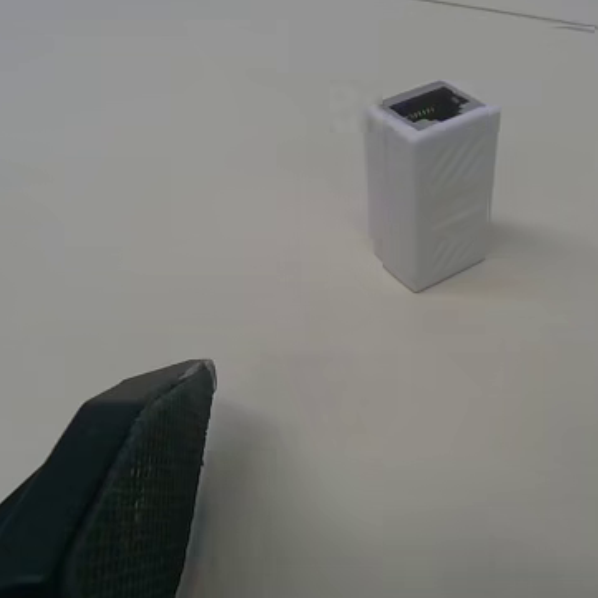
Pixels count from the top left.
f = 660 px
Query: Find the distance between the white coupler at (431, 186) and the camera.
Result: 11.4 cm.
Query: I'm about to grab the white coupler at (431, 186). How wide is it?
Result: Probably around 2.3 cm.
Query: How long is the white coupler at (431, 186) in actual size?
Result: About 3.8 cm.
